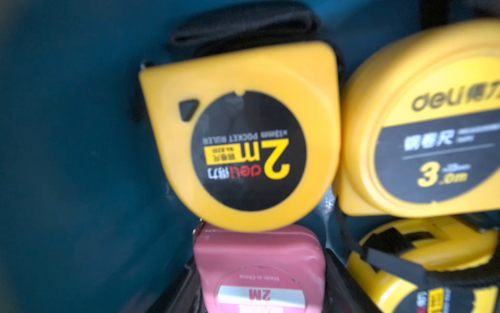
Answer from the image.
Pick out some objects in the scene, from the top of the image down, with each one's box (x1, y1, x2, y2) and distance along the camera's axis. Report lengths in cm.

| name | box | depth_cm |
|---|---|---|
| yellow tape measure | [140, 42, 340, 232] | 5.2 |
| yellow tape measure | [347, 216, 498, 313] | 6.6 |

